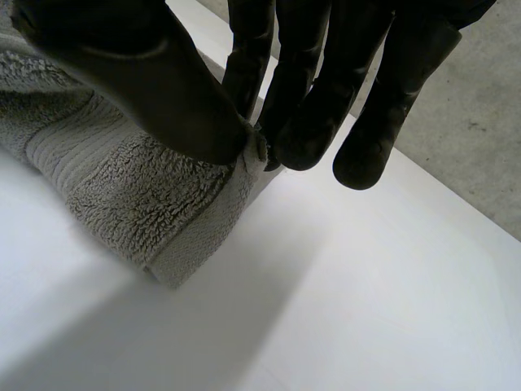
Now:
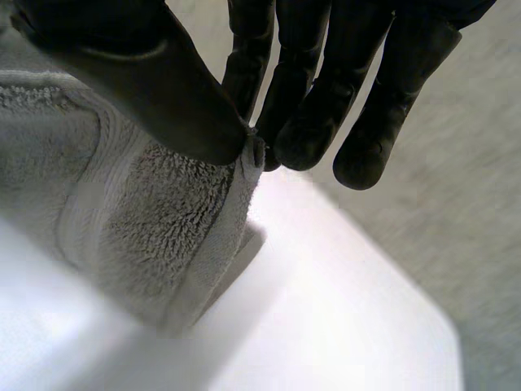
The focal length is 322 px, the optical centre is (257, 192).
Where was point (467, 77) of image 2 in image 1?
out of view
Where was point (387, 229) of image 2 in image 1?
[451, 161]
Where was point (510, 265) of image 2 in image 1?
out of view
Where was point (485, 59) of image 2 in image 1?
out of view
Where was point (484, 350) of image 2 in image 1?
out of view
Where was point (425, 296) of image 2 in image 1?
[501, 230]
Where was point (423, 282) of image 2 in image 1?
[498, 214]
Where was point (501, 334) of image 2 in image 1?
out of view
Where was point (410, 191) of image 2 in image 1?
[477, 114]
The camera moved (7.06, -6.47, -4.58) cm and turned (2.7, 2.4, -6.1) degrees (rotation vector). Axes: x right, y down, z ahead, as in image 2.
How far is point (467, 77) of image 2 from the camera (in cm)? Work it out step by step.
Same point in image 1: out of view, so can't triangulate
Depth: about 51.2 cm
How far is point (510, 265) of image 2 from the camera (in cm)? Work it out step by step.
Same point in image 1: out of view, so can't triangulate
Depth: about 54.6 cm
